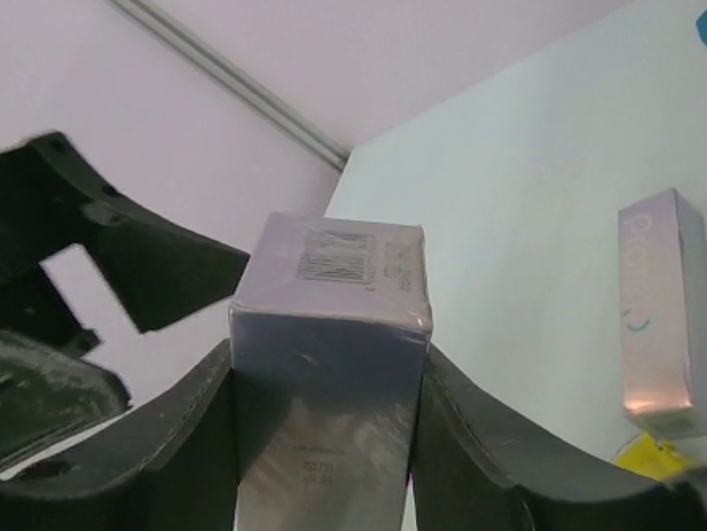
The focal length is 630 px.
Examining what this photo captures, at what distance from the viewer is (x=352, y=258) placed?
130 mm

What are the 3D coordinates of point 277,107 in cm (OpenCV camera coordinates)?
(-12.5, -25.7, 102.4)

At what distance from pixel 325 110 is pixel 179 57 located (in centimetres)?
23.9

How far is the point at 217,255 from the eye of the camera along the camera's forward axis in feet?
0.850

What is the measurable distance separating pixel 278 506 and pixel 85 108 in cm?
86.9

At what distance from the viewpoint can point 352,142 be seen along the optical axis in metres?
1.067

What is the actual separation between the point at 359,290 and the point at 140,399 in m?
0.819

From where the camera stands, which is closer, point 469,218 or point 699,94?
point 699,94

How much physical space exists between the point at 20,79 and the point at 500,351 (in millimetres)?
716

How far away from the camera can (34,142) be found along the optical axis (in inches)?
10.77

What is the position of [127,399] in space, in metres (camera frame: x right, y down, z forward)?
(-0.065, 0.039, 0.179)

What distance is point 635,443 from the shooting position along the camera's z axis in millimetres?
371

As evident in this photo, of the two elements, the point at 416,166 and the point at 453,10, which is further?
the point at 416,166

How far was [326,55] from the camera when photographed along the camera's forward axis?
0.894 metres

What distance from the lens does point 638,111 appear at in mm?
569

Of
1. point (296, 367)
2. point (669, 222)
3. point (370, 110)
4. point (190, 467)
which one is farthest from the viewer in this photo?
point (370, 110)

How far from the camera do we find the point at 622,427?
41.9 centimetres

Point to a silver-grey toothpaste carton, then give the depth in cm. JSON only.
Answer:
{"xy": [323, 501], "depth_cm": 12.7}
